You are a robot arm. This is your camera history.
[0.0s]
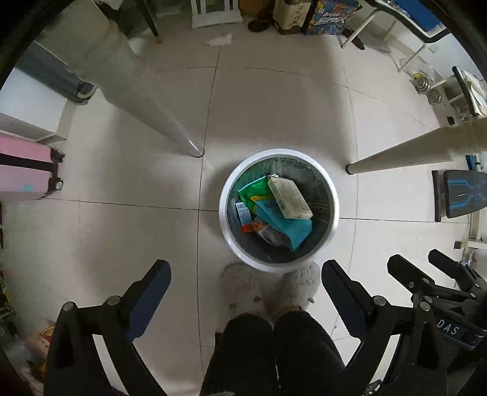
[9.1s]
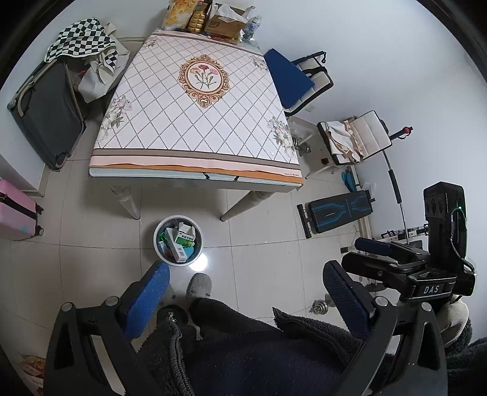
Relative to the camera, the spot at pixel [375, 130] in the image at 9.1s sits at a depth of 1307 mm.
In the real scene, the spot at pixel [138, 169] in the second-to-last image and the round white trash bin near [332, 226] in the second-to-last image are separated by 676 mm, point to point.
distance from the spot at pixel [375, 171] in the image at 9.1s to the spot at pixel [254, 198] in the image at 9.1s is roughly 1787 mm
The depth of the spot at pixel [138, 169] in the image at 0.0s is 619 mm.
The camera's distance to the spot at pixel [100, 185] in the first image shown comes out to 614 mm.
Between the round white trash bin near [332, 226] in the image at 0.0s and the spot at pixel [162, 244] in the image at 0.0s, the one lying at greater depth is the spot at pixel [162, 244] in the image at 0.0s.
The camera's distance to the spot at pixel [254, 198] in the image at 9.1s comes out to 808 mm.
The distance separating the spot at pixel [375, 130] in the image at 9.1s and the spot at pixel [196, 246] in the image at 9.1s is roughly 1772 mm.
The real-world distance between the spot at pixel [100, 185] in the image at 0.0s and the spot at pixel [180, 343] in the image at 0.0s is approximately 782 mm.
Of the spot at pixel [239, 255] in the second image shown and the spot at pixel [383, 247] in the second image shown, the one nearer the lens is the spot at pixel [383, 247] in the second image shown.
